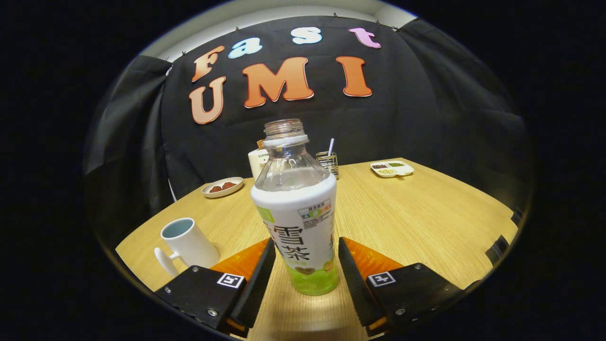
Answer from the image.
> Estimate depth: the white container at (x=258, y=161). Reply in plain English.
The picture puts the white container at (x=258, y=161) at a depth of 46.6 cm.
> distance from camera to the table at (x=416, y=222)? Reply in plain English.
In this image, the depth of the table at (x=416, y=222) is roughly 23.5 cm.
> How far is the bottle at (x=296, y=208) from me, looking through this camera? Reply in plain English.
The bottle at (x=296, y=208) sits 9.0 cm from the camera.
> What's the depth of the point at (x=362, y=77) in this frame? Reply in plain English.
The point at (x=362, y=77) lies at roughly 57.3 cm from the camera.
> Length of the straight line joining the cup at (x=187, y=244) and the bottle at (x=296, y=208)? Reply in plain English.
The direct distance between the cup at (x=187, y=244) and the bottle at (x=296, y=208) works out to 21.6 cm.
